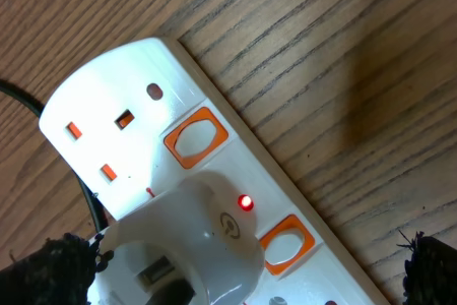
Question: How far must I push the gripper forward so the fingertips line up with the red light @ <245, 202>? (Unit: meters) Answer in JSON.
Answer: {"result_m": 0.032}

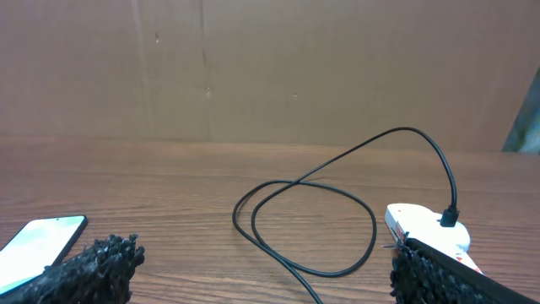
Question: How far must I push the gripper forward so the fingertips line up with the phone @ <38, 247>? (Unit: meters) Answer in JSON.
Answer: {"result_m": 0.173}

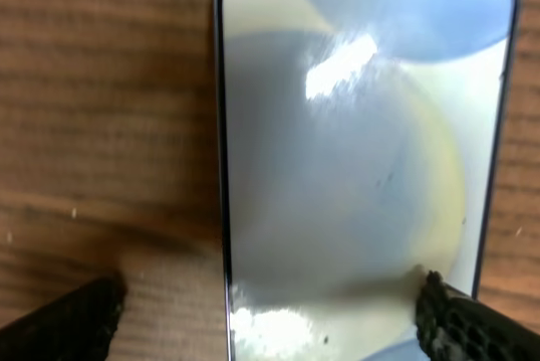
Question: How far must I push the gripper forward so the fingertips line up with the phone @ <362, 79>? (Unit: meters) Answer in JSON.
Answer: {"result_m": 0.013}

